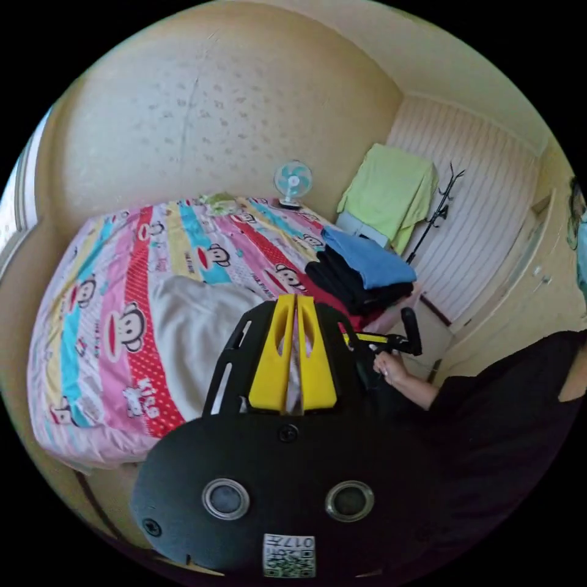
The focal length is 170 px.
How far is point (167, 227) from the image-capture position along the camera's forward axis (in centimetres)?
75.8

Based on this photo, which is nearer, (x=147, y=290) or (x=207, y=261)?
(x=147, y=290)

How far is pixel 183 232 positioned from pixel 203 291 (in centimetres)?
49.6

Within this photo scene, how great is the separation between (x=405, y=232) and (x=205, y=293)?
2.051m

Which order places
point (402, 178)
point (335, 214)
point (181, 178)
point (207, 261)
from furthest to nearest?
point (335, 214), point (402, 178), point (181, 178), point (207, 261)

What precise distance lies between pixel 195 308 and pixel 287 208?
1250 mm

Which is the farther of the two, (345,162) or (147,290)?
(345,162)

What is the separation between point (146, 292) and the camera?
0.451 metres

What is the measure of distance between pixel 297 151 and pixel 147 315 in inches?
68.57

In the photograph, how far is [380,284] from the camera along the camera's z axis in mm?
452

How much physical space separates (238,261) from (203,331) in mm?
376

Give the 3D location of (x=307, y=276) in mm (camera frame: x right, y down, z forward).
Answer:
(49, -99, 717)

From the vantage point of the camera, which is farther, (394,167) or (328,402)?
(394,167)

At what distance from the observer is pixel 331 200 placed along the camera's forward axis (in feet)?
6.159

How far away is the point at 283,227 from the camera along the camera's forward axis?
1.062m

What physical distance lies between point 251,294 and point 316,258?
0.420 meters

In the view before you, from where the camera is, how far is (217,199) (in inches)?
41.74

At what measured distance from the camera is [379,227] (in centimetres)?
171.8

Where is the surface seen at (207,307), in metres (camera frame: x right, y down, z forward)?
(-0.271, 0.023, 0.490)

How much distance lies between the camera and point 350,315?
0.553m

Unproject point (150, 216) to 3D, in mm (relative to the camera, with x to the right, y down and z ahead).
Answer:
(-953, -543, 806)

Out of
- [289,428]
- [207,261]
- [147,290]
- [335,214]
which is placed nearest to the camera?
[289,428]

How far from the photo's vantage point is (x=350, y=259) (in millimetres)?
482
